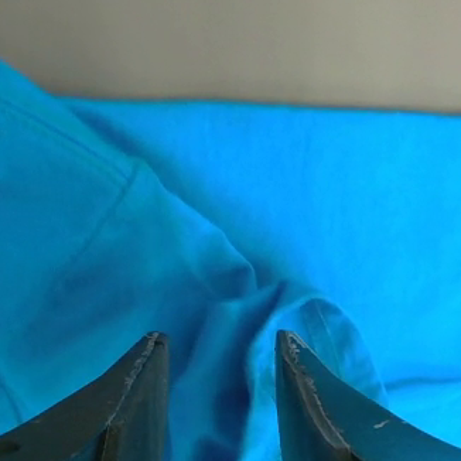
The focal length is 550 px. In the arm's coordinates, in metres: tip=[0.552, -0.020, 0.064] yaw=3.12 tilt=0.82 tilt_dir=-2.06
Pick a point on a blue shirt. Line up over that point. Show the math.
Blue shirt: pixel (393, 218)
Where the gripper would land: (201, 335)
Gap right in the picture ≈ 0.088 m
Gap up in the picture ≈ 0.030 m
Picture right, in the arm's axes = (cos(yaw), sin(yaw)) = (cos(3.12), sin(3.12)) = (-1.000, 0.022)
Picture up, in the arm's axes = (-sin(yaw), cos(yaw)) = (-0.022, -1.000)
Move = gap right · picture right + gap up · picture up = 0.088 · (-1.000, 0.022) + 0.030 · (-0.022, -1.000) = (-0.089, -0.028) m
New position = tip + move = (0.552, -0.020) + (-0.089, -0.028) = (0.463, -0.048) m
Distance to move = √((-0.089)² + (-0.028)²) = 0.093 m
Lined up before the move (within 0.02 m)? 0.093 ≥ 0.02, so no
